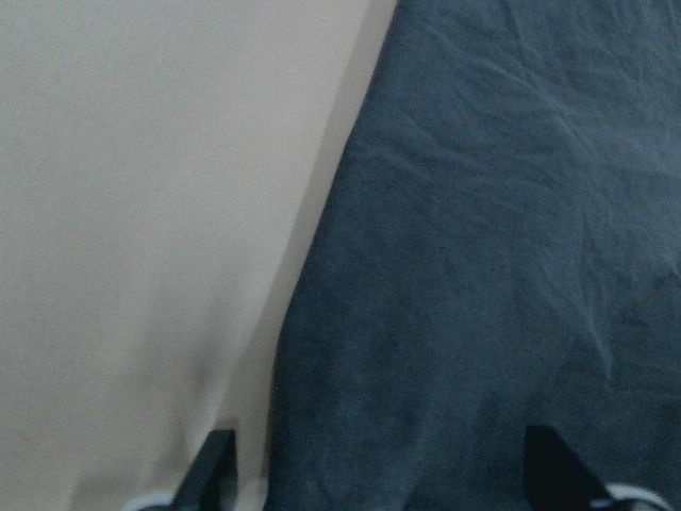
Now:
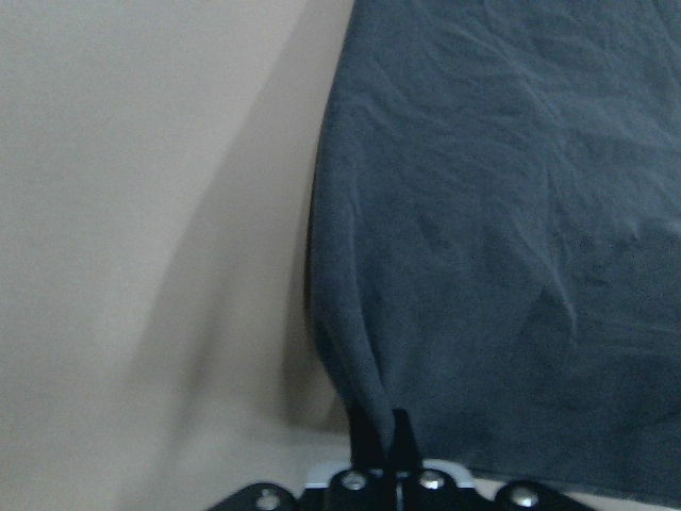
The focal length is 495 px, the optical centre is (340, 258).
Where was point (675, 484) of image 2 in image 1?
out of view
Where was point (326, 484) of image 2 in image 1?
out of view
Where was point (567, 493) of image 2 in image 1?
out of view
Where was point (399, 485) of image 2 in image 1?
out of view
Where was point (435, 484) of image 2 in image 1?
out of view
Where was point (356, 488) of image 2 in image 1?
out of view
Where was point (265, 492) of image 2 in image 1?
out of view
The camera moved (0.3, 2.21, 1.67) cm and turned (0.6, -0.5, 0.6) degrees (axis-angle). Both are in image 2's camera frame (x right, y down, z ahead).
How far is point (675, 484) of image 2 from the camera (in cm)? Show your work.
Match in image 1: out of view, so can't triangulate
Estimated depth ≈ 19.3 cm
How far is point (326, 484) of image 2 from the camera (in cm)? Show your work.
Match in image 1: out of view, so can't triangulate
Estimated depth ≈ 11.0 cm
